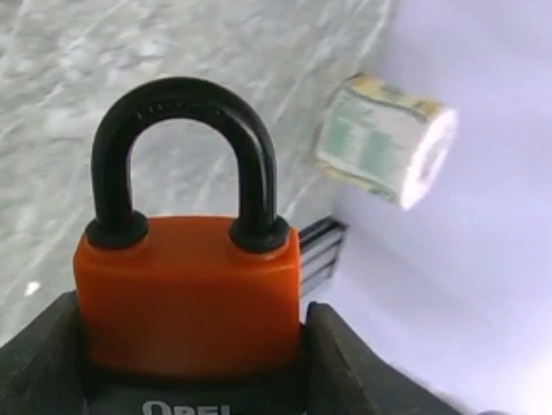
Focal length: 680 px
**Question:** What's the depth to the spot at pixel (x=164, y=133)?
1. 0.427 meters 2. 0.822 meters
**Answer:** 1

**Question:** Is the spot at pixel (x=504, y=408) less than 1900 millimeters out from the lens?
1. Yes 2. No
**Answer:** 1

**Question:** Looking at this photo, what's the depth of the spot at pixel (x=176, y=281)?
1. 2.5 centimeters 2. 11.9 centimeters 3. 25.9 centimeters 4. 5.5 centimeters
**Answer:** 2

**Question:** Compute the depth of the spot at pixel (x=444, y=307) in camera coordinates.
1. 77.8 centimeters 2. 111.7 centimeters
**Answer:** 1

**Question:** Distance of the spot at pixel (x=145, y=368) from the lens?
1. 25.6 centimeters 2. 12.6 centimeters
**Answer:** 2

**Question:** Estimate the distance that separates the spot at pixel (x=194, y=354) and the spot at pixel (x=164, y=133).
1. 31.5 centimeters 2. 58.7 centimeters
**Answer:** 1

